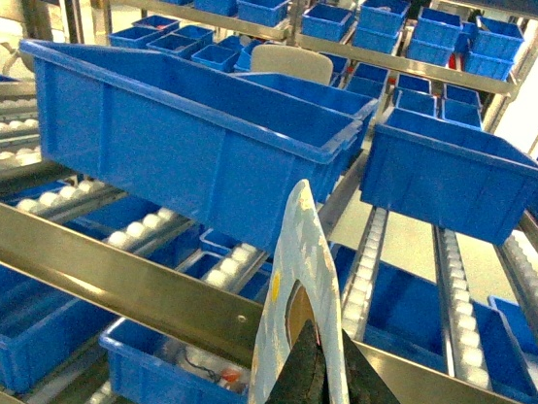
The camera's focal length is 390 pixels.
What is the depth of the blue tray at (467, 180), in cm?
77.5
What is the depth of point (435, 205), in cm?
83.5
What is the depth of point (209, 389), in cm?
79.6
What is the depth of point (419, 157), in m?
0.794
